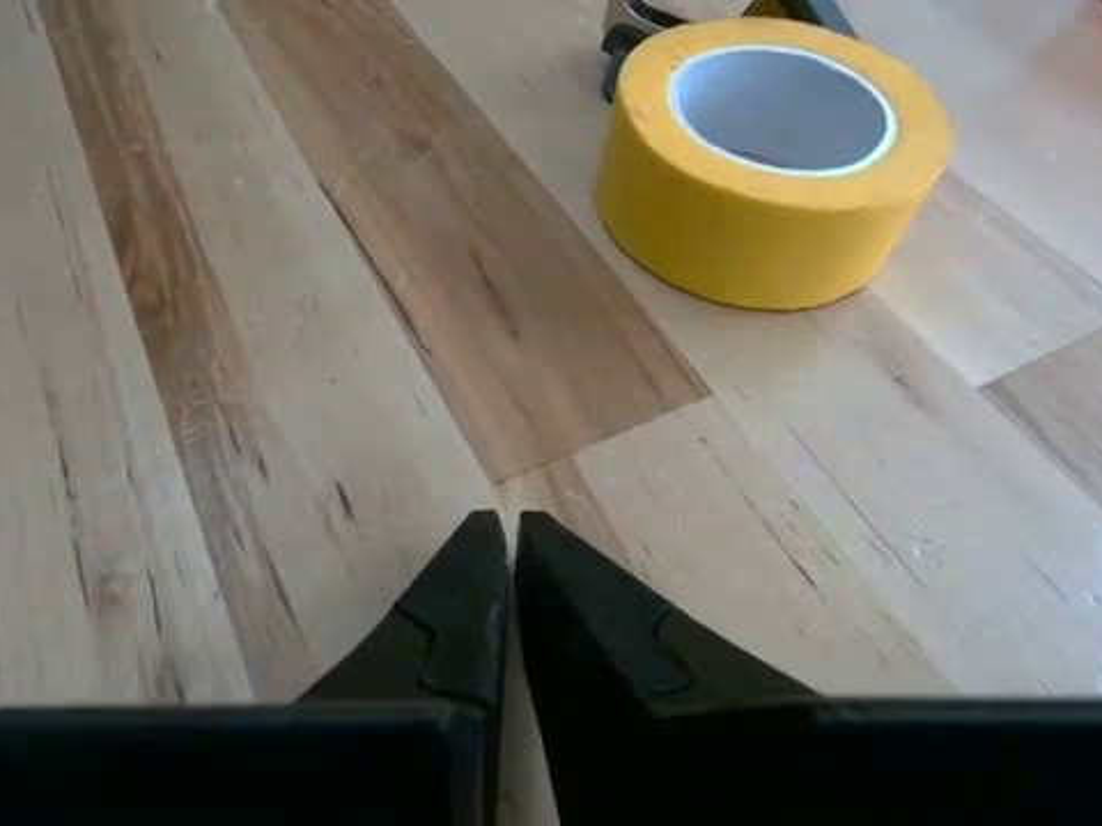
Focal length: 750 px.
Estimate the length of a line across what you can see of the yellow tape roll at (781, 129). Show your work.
Actual size ≈ 5.4 cm
Edge pixels: (611, 133), (924, 195)
Size in pixels = sqrt((924 - 611)^2 + (195 - 133)^2) = 319 px
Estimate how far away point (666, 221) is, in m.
0.136
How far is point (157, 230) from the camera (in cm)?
15.3
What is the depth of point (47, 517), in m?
0.117
